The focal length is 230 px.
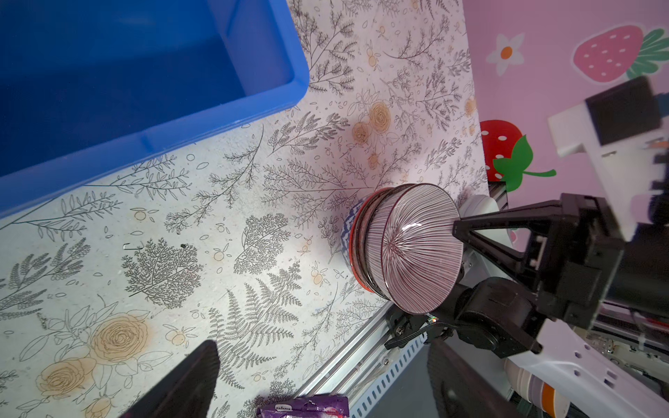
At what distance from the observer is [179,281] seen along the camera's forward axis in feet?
0.722

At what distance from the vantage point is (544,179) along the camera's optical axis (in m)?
0.467

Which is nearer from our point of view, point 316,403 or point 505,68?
point 316,403

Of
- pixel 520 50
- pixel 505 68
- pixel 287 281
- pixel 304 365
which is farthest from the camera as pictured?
pixel 505 68

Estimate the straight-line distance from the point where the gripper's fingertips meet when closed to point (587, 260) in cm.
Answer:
18.0

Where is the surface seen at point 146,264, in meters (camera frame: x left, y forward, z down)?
(0.156, 0.206, 0.037)

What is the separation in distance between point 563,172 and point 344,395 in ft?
1.763

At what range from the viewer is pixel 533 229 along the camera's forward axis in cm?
18.8

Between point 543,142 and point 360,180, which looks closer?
point 360,180

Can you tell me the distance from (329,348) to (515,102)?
53.1 cm

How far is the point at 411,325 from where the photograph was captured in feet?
1.242

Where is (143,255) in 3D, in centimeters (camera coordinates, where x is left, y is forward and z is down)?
(15.7, 20.4, 3.0)

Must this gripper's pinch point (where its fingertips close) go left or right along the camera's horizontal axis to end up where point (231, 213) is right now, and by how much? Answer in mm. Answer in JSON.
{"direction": "left", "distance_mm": 94}

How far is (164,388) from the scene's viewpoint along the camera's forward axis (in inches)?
2.68

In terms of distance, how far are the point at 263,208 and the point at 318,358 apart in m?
0.204

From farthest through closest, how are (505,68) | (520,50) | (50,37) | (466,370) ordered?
(505,68), (520,50), (50,37), (466,370)

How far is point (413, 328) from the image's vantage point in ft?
1.254

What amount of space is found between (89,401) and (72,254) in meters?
0.119

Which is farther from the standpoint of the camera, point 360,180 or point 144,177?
point 360,180

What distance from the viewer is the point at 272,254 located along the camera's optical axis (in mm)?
264

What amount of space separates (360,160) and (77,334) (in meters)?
0.320

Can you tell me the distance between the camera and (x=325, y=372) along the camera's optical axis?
322mm

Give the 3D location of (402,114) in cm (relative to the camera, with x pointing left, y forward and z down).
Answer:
(-11.4, 34.4, -14.3)

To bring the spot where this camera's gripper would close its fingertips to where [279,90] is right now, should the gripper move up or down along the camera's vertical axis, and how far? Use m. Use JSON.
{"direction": "up", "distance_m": 0.128}

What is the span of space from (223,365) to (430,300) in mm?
227

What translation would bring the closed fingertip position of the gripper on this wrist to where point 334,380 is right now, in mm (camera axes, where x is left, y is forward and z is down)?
(-15, 236, 162)

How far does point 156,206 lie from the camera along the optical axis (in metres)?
0.205
